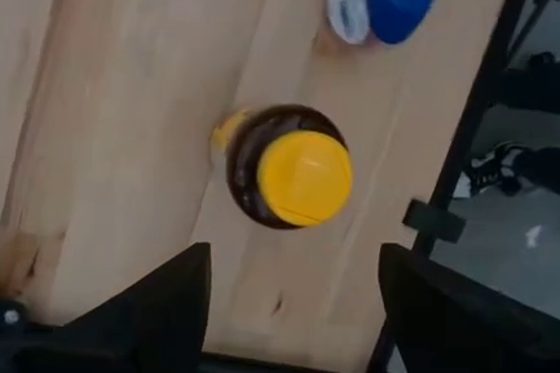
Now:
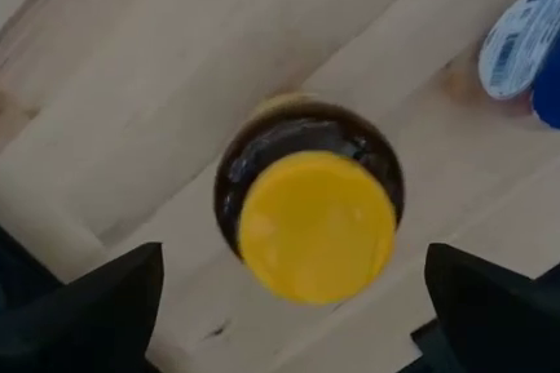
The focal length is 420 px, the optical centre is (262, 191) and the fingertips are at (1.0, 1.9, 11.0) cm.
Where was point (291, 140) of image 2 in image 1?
[260, 141]
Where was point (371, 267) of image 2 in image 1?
[348, 183]
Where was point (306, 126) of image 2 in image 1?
[262, 128]
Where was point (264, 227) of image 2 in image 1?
[280, 192]
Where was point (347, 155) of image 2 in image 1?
[295, 129]
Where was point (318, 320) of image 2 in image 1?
[338, 252]
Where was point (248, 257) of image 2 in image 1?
[280, 212]
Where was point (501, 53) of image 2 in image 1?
[342, 15]
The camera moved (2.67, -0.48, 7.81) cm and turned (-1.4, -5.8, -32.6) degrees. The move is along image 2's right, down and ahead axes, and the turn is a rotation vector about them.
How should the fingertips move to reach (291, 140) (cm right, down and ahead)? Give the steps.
Match in image 1: (260, 141)
Lens distortion: small
With the camera's turn undone = (260, 141) rotated by (1.4, 5.8, 32.6) degrees = (331, 149)
Shift in x = 331 - 291 = 40 px
Pixels from centre = 331 - 262 = 69 px
Depth = (focal length * move right - pixels from centre * move ahead) / shift = (420 * 2.67 - 69 * 7.81) / 40 = (1121.4 - 538.89) / 40 = 582.51 / 40 = 14.6 cm
Right of the camera = (x - centre x) * depth / focal length = (291 - 262) * 14.6 / 420 = 1.0 cm
Down from the camera = (y - centre y) * depth / focal length = (140 - 191) * 14.6 / 420 = -1.8 cm
Offset = (right, down, depth) - fingertips = (1.0, -1.8, 14.6) - (1.0, 1.9, 11.0) = (0.0, -3.7, 3.6) cm
Would the fingertips close on that exact spot? no
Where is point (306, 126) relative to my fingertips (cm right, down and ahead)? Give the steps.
Match in image 1: (262, 128)
Lens distortion: small
With the camera's turn undone = (262, 128) rotated by (1.4, 5.8, 32.6) degrees = (340, 139)
Shift in x = 340 - 306 = 34 px
Pixels from centre = 340 - 262 = 78 px
Depth = (focal length * move right - pixels from centre * move ahead) / shift = (420 * 2.67 - 78 * 7.81) / 34 = (1121.4 - 609.18) / 34 = 512.22 / 34 = 15.1 cm
Right of the camera = (x - centre x) * depth / focal length = (306 - 262) * 15.1 / 420 = 1.6 cm
Down from the camera = (y - centre y) * depth / focal length = (126 - 191) * 15.1 / 420 = -2.3 cm
Offset = (right, down, depth) - fingertips = (1.6, -2.3, 15.1) - (1.0, 1.9, 11.0) = (0.6, -4.2, 4.1) cm
Would the fingertips close on that exact spot? no
